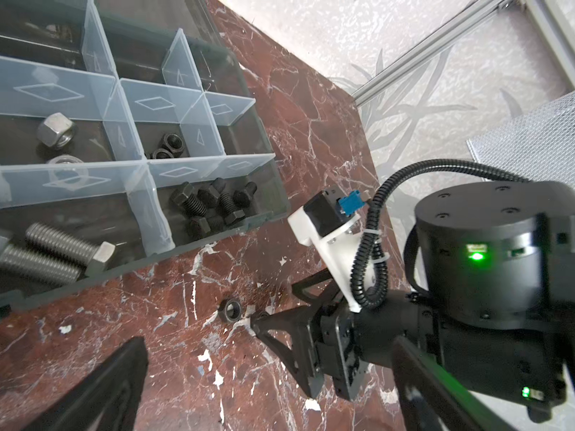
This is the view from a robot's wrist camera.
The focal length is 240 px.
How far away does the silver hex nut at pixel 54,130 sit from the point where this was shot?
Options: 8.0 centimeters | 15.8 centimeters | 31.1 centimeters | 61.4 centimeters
15.8 centimeters
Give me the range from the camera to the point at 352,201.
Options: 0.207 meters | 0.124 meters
0.207 meters
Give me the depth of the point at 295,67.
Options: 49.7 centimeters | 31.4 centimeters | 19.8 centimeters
49.7 centimeters
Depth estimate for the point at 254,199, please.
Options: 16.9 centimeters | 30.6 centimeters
30.6 centimeters
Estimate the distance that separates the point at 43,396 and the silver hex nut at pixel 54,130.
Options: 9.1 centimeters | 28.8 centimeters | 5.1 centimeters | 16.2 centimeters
16.2 centimeters
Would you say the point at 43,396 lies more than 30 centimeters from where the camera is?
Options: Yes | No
No
